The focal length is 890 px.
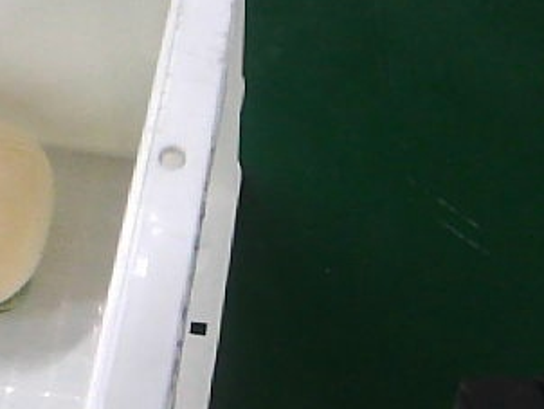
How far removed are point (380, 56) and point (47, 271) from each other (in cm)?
18.6

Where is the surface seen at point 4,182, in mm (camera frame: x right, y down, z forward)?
(-105, -8, 345)

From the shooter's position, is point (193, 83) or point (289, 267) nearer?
point (193, 83)

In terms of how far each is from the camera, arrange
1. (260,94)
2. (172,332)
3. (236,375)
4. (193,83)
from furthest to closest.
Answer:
(260,94) > (236,375) > (193,83) > (172,332)

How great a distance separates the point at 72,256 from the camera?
39.6 centimetres

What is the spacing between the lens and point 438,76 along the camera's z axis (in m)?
0.430

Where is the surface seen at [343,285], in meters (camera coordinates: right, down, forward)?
(0.030, 0.034, 0.381)

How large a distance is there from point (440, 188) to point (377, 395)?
100 mm

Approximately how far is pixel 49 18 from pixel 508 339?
22.6 centimetres

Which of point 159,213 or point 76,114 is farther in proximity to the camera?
point 76,114

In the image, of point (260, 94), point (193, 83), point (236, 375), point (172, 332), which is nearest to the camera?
point (172, 332)

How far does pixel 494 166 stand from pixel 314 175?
0.266 feet

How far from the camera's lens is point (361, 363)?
0.366 metres

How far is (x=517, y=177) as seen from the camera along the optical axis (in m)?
0.408

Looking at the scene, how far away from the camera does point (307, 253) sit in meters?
0.386

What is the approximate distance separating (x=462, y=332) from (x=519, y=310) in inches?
1.05

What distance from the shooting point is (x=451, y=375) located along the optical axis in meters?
0.367

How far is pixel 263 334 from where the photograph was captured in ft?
1.212

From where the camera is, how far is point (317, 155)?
40.7cm

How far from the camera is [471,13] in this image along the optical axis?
44.6 centimetres

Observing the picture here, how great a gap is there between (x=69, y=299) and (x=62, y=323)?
11mm

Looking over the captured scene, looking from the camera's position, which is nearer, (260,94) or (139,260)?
(139,260)

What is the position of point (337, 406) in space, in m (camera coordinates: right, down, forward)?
(0.026, 0.080, 0.357)
